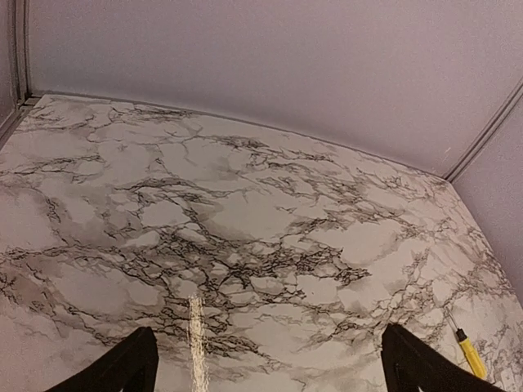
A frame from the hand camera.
which direction should the robot hand go, and how much, to face the yellow-handled screwdriver straight on
Measure in meters. Tell me briefly.
Answer: Adjust 0.331 m to the right and 0.269 m down.
Moving forward 0.063 m along where it's aimed, does the hand stay short of the yellow-handled screwdriver? Write 1 for yes and 0 for no.
Answer: 1
